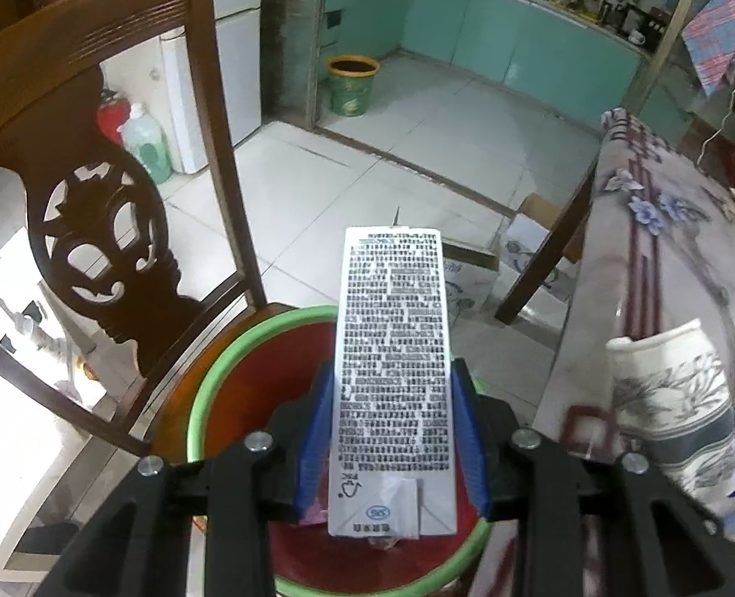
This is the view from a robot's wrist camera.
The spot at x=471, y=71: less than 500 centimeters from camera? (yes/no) Yes
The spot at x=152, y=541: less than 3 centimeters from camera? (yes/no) No
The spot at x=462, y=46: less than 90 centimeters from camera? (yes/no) No
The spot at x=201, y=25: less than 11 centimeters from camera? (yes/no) No
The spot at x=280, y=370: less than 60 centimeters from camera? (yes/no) Yes
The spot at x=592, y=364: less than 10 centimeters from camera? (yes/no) No
